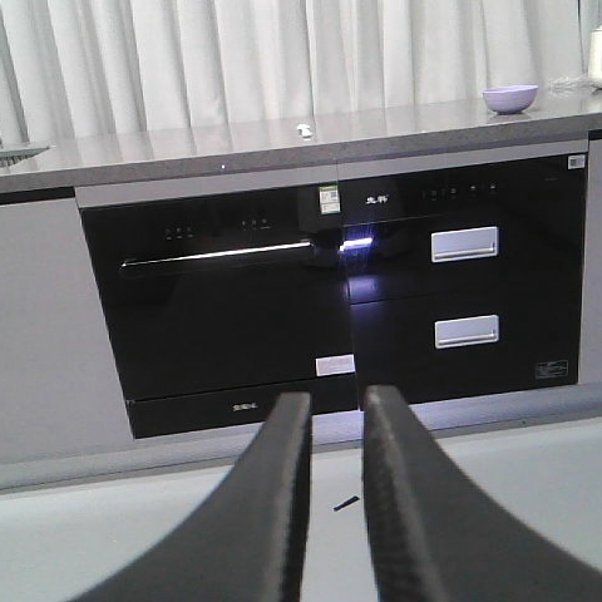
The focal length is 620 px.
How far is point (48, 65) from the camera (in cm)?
194.2
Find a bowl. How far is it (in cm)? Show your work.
Position in the image: (511, 99)
Edges: (484, 99), (533, 99)
Size in pixels = 533 - 484 = 49 px
Real size ≈ 11.4 cm
Distance from the camera = focal length * real size / size in pixels = 620 * 11.4 / 49 = 144.2 cm
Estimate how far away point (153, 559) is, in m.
0.068
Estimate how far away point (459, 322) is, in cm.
159.3
